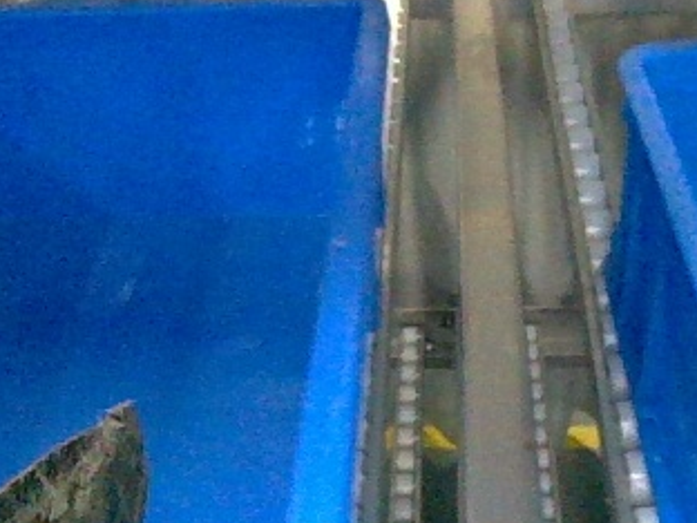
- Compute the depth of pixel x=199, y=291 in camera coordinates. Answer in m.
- 0.645 metres
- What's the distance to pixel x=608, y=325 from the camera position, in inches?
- 21.5 inches
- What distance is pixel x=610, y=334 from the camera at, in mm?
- 540 millimetres
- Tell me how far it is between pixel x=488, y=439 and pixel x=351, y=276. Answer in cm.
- 12.9 centimetres
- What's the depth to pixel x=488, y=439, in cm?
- 47.0 centimetres
